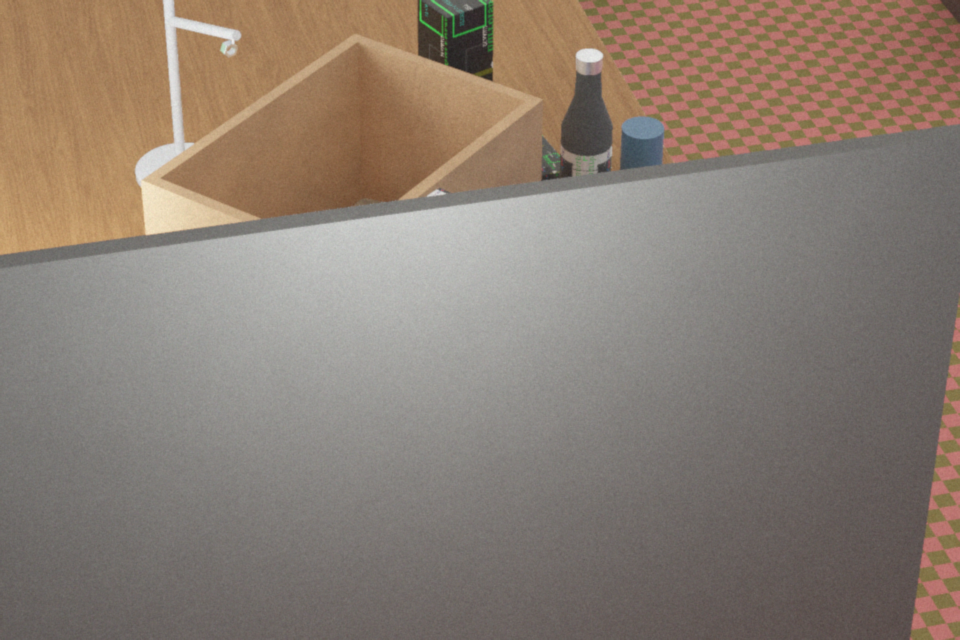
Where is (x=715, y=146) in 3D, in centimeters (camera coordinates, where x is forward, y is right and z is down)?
(457.5, 42.9, -31.6)

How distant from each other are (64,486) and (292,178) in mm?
774

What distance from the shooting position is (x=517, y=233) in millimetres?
2144

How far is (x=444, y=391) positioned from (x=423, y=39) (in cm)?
92.2

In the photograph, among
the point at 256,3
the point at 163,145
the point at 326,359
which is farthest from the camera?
the point at 256,3

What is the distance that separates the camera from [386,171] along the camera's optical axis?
297.0 centimetres

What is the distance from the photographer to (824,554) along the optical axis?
96.94 inches

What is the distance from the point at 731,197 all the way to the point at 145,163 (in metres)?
1.086

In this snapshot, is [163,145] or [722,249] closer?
[722,249]

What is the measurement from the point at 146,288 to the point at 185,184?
2.072ft

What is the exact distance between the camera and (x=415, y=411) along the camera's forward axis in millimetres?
2228

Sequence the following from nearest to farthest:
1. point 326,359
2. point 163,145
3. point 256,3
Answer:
point 326,359, point 163,145, point 256,3

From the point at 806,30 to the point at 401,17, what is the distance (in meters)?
1.715

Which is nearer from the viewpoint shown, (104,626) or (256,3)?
(104,626)

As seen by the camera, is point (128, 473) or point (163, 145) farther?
point (163, 145)

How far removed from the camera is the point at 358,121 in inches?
116.23

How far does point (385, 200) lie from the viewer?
117.95 inches

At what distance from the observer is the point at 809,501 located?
2415 mm

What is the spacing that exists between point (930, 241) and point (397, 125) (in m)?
0.841

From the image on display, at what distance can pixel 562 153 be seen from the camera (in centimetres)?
291.1

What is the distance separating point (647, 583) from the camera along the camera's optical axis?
242.4 centimetres

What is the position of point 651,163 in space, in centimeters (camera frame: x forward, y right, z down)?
(303.5, 20.7, -18.9)

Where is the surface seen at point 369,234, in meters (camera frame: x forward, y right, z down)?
(2.105, -0.093, -0.072)
